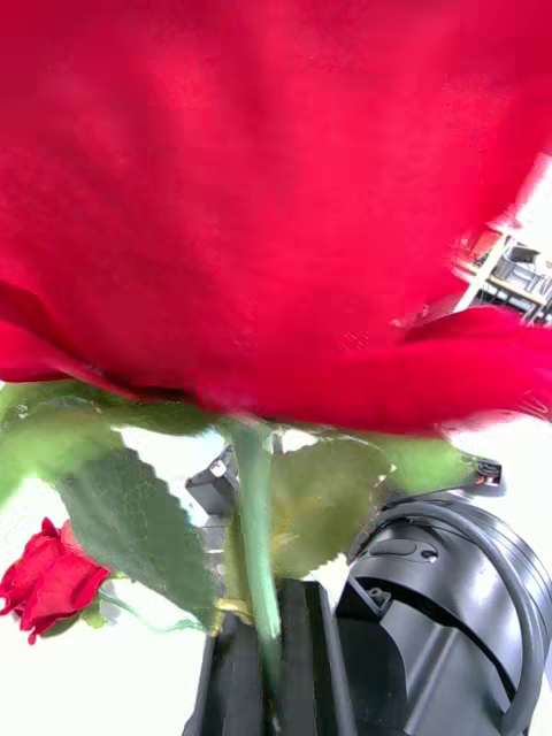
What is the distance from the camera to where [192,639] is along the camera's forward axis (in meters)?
0.366

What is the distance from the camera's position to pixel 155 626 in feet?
1.197

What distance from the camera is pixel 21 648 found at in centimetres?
31.9

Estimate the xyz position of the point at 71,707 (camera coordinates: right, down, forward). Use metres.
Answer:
(-0.137, 0.231, 0.303)

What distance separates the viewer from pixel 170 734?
1.021ft

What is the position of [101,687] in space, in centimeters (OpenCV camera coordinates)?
(-12.3, 22.8, 31.8)

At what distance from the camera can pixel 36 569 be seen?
1.029ft

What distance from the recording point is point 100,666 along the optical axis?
0.328 m

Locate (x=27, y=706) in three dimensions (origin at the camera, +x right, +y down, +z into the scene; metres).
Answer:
(-0.163, 0.224, 0.295)

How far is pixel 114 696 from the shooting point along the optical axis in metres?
0.317

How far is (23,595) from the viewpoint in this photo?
1.027ft

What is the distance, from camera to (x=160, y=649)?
352 millimetres
